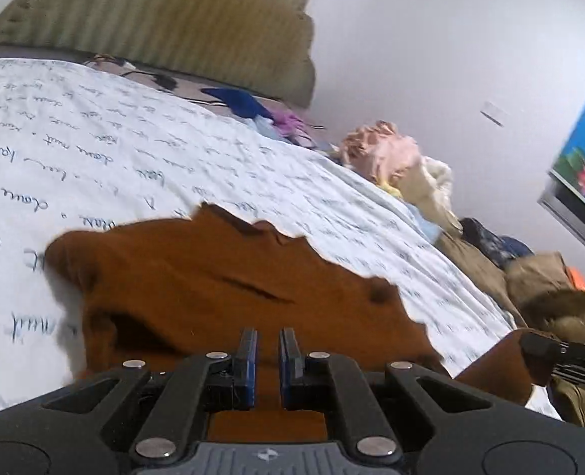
What is the distance between the camera and the spot at pixel <393, 298> (millimeters)? No need to be exact. 464 millimeters
I'd like to know the distance between the spot at pixel <393, 298> and the spot at pixel <353, 405>. Measure in millimeters. No need to be exact. 409 millimeters
what depth is the spot at pixel <370, 280> at
Measure in millimeters. No need to be exact. 526 millimeters
Find the distance between the spot at pixel <370, 280> and the spot at pixel <37, 41>. Measure in millimeters. No need to be exact. 1156 millimeters
Estimate the distance from the camera to the spot at pixel <425, 194>. Measure in millimeters. No need to be exact. 1202 millimeters
The spot at pixel <37, 41> vs the spot at pixel <353, 405>: how much deeper into the scene is the first (millimeters)? No need to be exact. 770 millimeters
